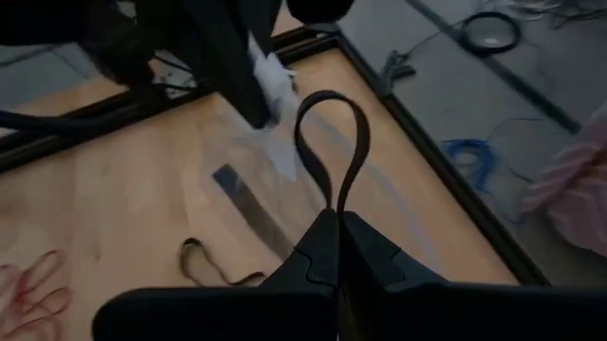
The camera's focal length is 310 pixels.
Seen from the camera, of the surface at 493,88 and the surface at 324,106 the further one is the surface at 493,88.
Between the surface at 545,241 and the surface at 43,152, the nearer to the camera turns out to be the surface at 43,152.
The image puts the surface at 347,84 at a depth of 54 centimeters.
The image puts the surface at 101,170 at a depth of 52 centimeters.
